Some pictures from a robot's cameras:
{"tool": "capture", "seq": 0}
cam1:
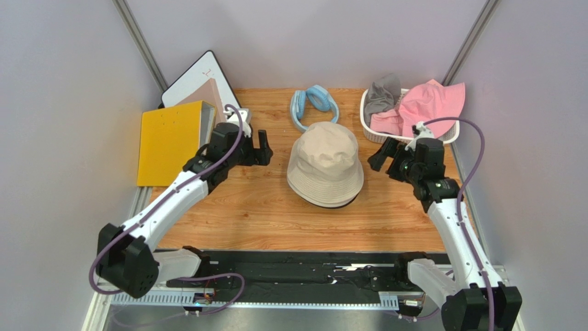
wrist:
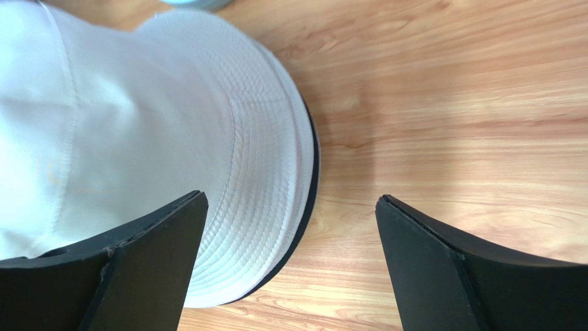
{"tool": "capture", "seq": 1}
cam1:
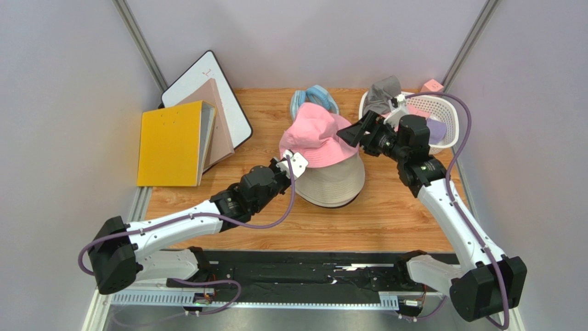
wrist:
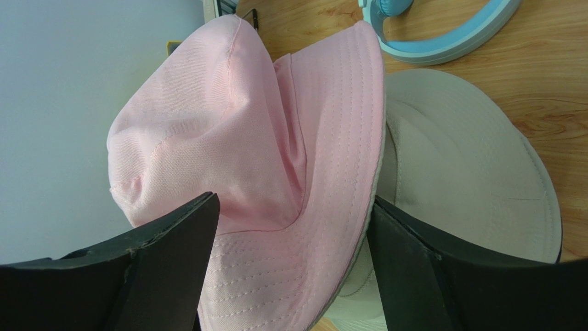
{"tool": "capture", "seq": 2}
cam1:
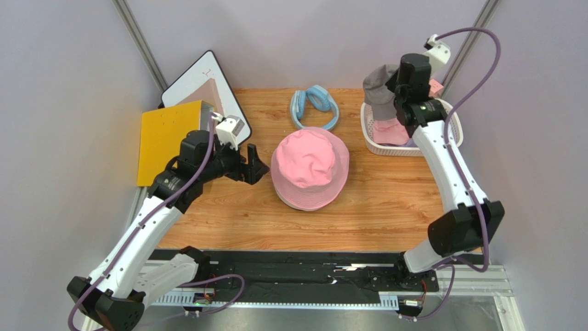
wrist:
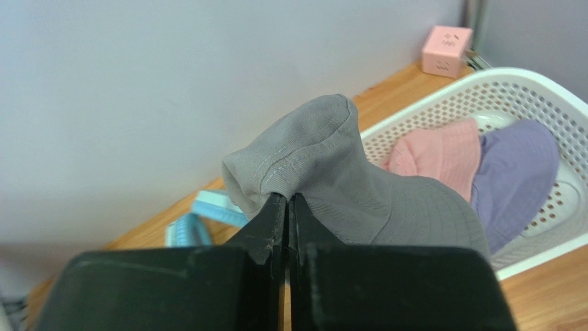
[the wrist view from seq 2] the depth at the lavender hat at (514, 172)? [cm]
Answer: 38.6
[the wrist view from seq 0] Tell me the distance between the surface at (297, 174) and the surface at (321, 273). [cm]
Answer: 14.6
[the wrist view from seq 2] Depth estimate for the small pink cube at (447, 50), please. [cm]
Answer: 48.6
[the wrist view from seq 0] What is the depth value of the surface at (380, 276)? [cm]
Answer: 29.1
